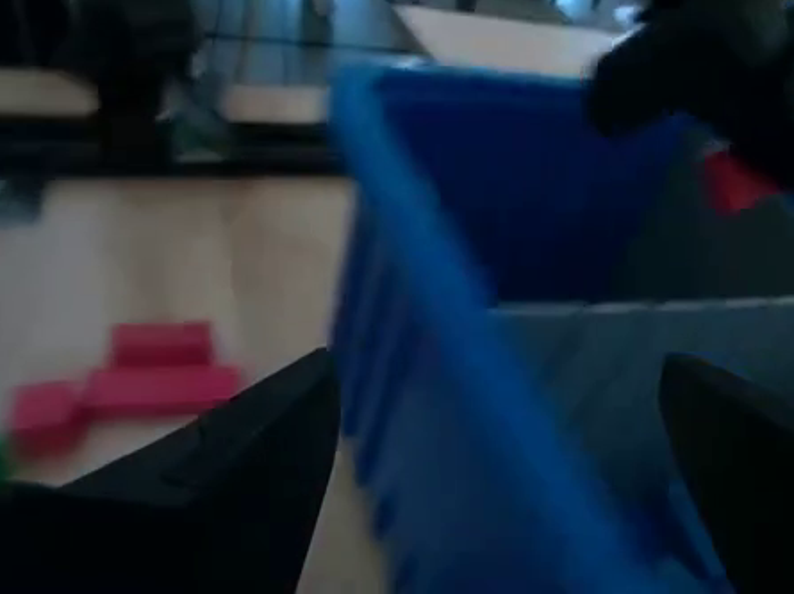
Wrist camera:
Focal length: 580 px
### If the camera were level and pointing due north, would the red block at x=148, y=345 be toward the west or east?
west

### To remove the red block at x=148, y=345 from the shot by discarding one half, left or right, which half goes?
left

